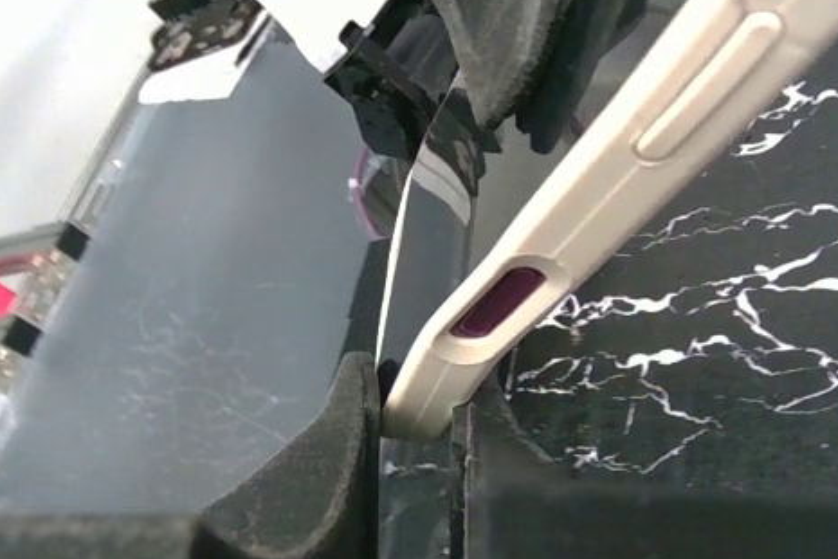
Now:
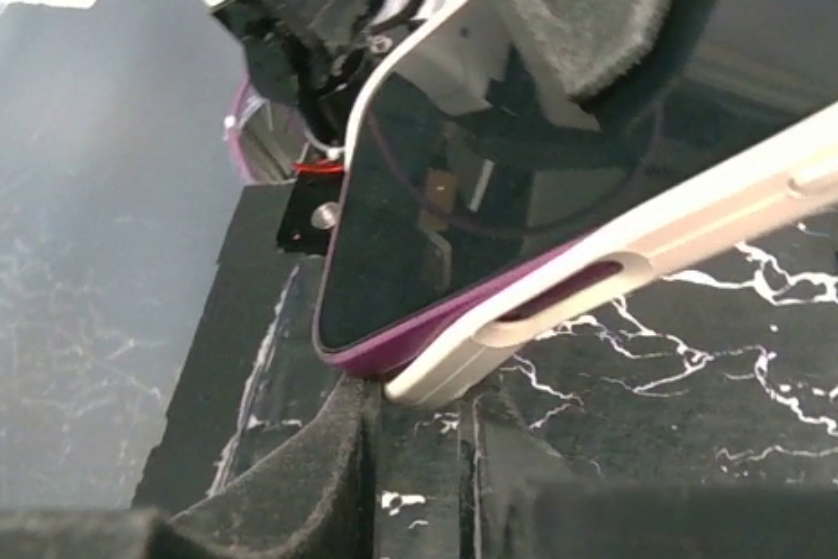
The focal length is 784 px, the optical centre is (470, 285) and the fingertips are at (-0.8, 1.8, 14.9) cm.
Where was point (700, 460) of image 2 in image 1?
out of view
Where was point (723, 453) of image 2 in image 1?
out of view
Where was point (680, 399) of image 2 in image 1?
[828, 415]
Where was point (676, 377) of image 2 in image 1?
[822, 392]
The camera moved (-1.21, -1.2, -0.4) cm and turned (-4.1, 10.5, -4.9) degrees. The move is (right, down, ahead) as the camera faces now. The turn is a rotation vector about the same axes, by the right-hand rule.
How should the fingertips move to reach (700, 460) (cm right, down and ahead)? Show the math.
Match in image 1: out of view, so can't triangulate
Depth by eye: about 35.8 cm
Right of the camera = (x - centre x) * depth / focal length = (700 - 470) * 35.8 / 784 = 10.5 cm
Down from the camera = (y - centre y) * depth / focal length = (460 - 285) * 35.8 / 784 = 8.0 cm
Offset = (right, down, depth) - fingertips = (10.5, 8.0, 35.8) - (-0.8, 1.8, 14.9) = (11.3, 6.2, 20.9) cm
Between the fingers? no
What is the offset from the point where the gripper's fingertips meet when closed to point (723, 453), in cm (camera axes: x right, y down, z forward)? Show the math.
Match in image 1: out of view, so can't triangulate
Depth by eye: about 35.7 cm
Right of the camera = (x - centre x) * depth / focal length = (723 - 470) * 35.7 / 784 = 11.5 cm
Down from the camera = (y - centre y) * depth / focal length = (453 - 285) * 35.7 / 784 = 7.7 cm
Offset = (right, down, depth) - fingertips = (11.5, 7.7, 35.7) - (-0.8, 1.8, 14.9) = (12.3, 5.9, 20.8) cm
Between the fingers? no
